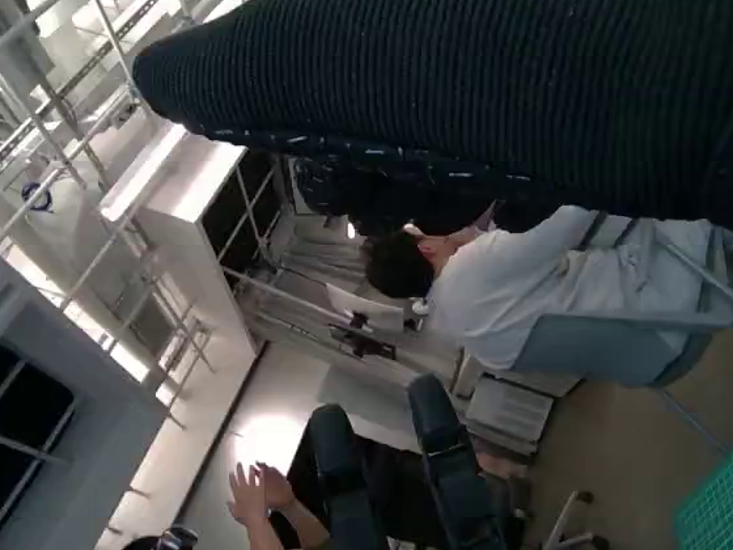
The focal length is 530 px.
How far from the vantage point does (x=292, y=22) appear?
0.280ft

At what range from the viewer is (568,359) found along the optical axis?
113.9 cm

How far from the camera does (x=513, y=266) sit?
1.006 m

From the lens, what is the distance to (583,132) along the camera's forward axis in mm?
73

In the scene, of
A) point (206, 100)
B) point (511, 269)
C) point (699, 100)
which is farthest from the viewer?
point (511, 269)

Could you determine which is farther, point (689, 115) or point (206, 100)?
point (206, 100)

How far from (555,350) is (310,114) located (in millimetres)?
1131

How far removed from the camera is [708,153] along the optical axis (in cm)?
6.7

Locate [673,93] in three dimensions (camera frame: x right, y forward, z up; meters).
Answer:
(0.039, 0.067, 0.023)

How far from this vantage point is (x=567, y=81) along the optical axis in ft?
0.236

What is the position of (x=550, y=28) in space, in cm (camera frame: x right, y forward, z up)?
(2.5, 7.2, 3.4)

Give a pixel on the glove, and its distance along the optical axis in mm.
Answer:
(512,91), 75 mm

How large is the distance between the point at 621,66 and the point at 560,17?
0.034 ft

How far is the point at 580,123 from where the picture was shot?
73mm

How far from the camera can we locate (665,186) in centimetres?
7.2

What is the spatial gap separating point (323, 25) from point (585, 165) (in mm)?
46

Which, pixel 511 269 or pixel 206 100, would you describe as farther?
pixel 511 269
